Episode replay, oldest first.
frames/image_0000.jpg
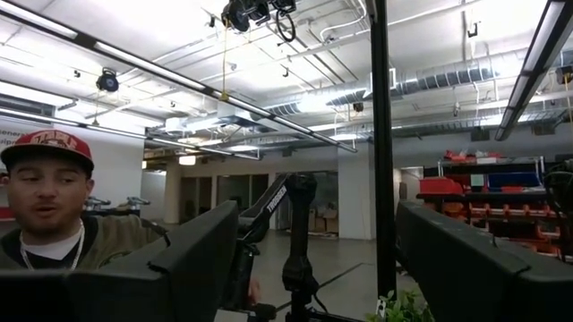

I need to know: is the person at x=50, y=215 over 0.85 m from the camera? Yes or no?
No.
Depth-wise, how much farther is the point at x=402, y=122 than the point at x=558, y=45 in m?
About 2.53 m.
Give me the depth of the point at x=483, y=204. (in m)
About 2.08 m.
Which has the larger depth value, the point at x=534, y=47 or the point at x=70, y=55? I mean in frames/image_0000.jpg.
The point at x=70, y=55.
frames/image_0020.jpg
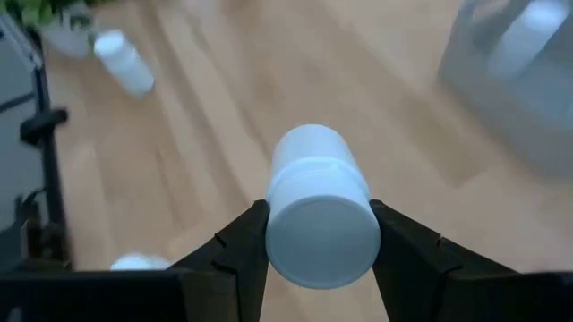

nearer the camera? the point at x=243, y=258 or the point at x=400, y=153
The point at x=243, y=258.
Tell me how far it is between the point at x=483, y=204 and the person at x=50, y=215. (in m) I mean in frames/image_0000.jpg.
About 2.44 m.
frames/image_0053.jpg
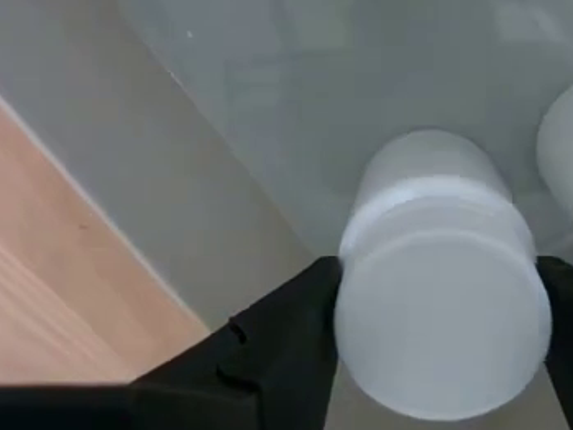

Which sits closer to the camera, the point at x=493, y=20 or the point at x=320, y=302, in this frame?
The point at x=320, y=302.
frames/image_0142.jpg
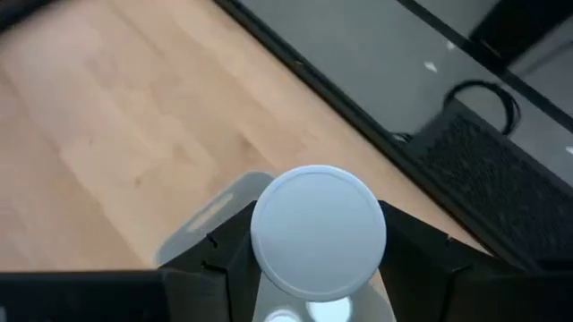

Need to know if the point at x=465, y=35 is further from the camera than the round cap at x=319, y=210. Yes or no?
Yes.
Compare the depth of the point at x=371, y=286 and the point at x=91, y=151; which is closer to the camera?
The point at x=371, y=286.
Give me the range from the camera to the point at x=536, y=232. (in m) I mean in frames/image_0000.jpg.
About 1.89 m.
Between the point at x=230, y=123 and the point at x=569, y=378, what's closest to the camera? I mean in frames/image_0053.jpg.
The point at x=569, y=378.
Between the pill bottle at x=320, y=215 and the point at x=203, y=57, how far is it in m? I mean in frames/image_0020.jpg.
About 0.39 m.
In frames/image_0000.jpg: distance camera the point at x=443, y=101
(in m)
About 4.07 m.
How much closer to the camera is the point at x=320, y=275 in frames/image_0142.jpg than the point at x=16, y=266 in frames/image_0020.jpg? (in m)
0.16 m.
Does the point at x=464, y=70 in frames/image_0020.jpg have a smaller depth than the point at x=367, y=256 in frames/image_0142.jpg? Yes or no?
No.
